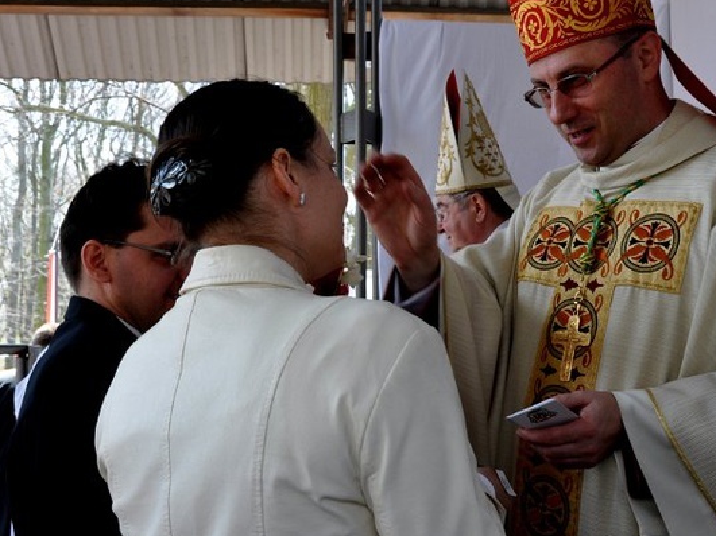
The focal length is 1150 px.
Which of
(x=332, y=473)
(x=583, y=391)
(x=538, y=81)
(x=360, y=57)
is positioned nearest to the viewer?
(x=332, y=473)

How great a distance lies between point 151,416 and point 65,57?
5.41 m

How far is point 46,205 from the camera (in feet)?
39.1

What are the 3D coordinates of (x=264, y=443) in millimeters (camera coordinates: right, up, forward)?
(-107, -203, 1327)

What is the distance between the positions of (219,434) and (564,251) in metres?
1.19

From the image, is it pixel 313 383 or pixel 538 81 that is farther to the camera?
pixel 538 81

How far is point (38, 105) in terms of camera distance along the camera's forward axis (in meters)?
11.7

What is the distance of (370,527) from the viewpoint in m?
1.35

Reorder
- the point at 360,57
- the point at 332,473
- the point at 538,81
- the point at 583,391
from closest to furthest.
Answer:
the point at 332,473 → the point at 583,391 → the point at 538,81 → the point at 360,57

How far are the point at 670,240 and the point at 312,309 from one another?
3.45 feet

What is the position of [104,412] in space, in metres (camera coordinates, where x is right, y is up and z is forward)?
(-0.34, -0.19, 1.55)

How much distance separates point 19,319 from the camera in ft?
40.1

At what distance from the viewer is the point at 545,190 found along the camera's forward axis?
2.56m

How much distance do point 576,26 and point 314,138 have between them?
994 millimetres

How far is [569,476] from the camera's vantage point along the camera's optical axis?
7.20 feet

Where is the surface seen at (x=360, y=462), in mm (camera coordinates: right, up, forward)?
(3, -221, 1304)

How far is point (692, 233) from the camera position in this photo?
2168 millimetres

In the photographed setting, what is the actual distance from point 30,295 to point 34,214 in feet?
2.90

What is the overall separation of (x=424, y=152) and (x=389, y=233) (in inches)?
76.0

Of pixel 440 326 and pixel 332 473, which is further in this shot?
pixel 440 326

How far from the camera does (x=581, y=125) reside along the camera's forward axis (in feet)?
7.49

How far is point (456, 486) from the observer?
1.32 meters
